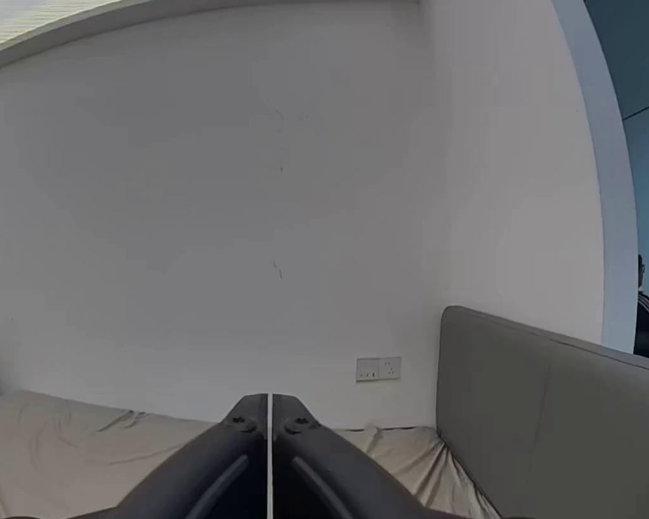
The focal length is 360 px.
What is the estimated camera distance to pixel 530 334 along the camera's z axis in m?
0.745

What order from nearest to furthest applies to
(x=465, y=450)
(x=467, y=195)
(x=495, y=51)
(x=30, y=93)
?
(x=495, y=51) → (x=465, y=450) → (x=467, y=195) → (x=30, y=93)

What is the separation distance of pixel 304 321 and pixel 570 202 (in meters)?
1.010

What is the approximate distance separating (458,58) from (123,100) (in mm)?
1449

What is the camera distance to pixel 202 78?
1403 millimetres

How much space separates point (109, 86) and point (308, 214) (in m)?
1.157

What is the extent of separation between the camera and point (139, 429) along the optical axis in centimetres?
120.5

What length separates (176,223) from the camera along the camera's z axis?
138.4 cm

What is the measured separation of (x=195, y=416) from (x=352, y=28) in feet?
6.039

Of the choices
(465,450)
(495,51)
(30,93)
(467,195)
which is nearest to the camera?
(495,51)

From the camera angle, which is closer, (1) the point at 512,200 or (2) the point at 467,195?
(1) the point at 512,200

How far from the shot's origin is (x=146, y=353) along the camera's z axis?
136.8cm

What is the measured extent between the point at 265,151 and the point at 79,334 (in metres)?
1.172

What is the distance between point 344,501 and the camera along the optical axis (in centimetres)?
6.1

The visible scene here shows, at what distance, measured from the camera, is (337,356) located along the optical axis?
4.563 ft

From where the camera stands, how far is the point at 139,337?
1.368 m

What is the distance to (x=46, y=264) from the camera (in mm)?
1362

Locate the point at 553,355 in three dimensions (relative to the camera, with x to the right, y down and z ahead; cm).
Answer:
(46.3, 18.8, 62.6)

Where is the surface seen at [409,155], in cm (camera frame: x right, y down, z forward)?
(35.4, -41.5, 141.4)

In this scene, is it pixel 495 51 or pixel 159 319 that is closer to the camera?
pixel 495 51

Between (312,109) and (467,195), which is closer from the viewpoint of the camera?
(467,195)

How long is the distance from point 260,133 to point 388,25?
79.5 cm

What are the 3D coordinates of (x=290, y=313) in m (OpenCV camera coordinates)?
(-0.131, 0.210, 1.388)
